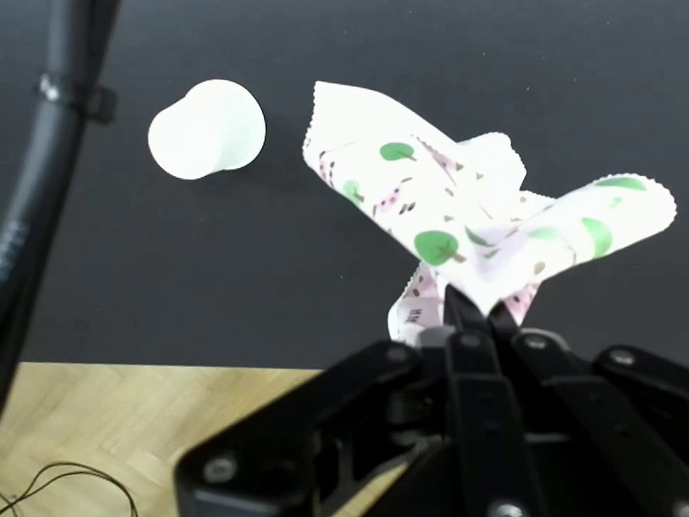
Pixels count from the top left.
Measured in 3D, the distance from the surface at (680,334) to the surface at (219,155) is 22 in.
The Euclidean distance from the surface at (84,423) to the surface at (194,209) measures 57 in.
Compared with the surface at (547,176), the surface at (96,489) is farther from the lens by 51 in.
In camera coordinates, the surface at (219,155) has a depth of 18 in.
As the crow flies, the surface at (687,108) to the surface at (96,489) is 79 in.
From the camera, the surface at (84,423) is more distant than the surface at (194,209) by 45 in.
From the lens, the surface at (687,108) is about 20 in away.
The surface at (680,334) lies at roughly 24 in from the camera.
